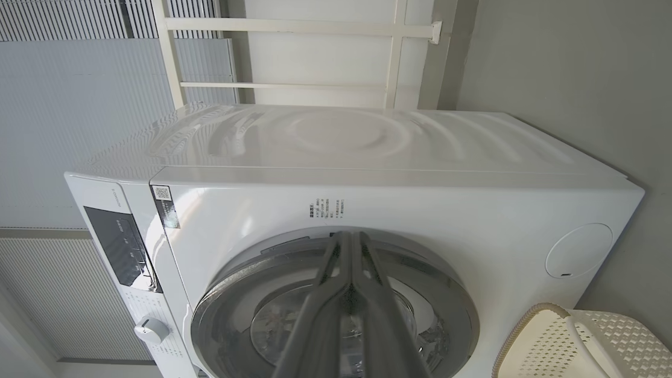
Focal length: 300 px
true distance point <232, 276> to point <587, 48>	69.1cm
point <90, 89> range from camera	116.1cm
farthest of point <587, 48> and point <28, 198>	point <28, 198>
point <232, 276> depth from viewpoint	38.8cm
proximity winner point <502, 287> vs point <511, 96>	point <502, 287>
point <421, 76> camera range	110.1cm
